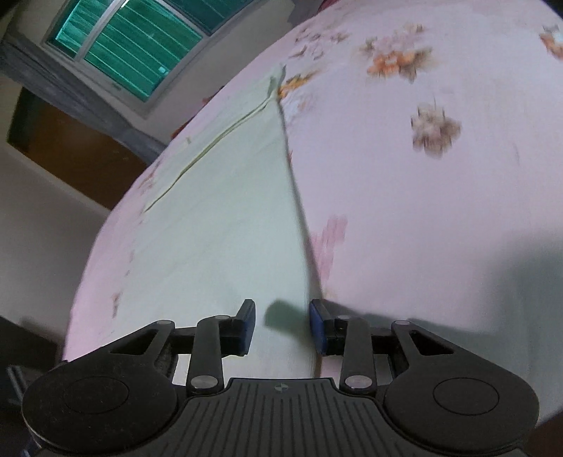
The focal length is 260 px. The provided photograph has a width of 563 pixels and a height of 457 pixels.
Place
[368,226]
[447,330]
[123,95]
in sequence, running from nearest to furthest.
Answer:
[447,330] → [368,226] → [123,95]

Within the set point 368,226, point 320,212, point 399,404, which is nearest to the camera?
point 399,404

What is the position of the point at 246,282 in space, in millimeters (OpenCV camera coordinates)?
(-29, 30, 204)

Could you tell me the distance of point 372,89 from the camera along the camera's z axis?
0.688ft

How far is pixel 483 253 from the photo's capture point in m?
0.10

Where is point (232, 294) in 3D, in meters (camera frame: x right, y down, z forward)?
(-0.041, 0.042, 0.210)

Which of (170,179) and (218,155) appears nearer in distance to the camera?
(218,155)

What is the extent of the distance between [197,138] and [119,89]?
75.87 inches

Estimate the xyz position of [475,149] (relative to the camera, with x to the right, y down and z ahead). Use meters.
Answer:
(0.116, -0.056, 0.118)

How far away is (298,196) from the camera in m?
0.21

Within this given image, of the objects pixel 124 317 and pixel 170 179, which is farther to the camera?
pixel 170 179

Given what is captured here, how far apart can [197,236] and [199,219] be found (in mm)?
30

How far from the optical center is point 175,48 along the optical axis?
4.925 feet

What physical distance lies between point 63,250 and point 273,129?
2.65 metres

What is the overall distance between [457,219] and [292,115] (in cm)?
23.5

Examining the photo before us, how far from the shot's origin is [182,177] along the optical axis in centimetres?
45.6

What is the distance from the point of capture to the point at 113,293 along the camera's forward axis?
45.7 cm

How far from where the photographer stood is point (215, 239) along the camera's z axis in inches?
10.57

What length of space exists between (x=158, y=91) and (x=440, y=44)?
2.21 meters

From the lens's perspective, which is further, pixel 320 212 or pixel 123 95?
pixel 123 95

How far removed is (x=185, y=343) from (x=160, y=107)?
91.18 inches

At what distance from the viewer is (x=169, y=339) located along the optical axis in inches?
3.11

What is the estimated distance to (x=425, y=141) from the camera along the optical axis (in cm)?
14.7
